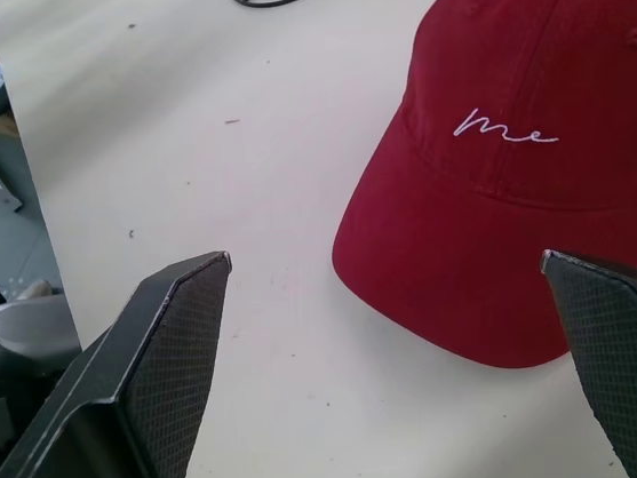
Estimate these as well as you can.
(1) Quick one: depth of the surface at [194, 383]?
Solution: 7.8 cm.
(2) Which has the lower depth value, the surface at [126, 364] or the surface at [619, 205]?
Solution: The surface at [126, 364].
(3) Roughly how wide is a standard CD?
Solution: A standard CD is about 12 centimetres across.
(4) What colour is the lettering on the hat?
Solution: White
(5) what is distance of the cap @ [530, 177] to the camera
Solution: 18.4 cm.
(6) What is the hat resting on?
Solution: A table
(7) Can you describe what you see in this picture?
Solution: A piece of headwear with a small word in white script lies on a pale, slightly marked tabletop. Two dark gripper fingers with textured inner pads reach in from the lower edges. Past the table's left edge, a grey floor and a few partly hidden objects can be seen.
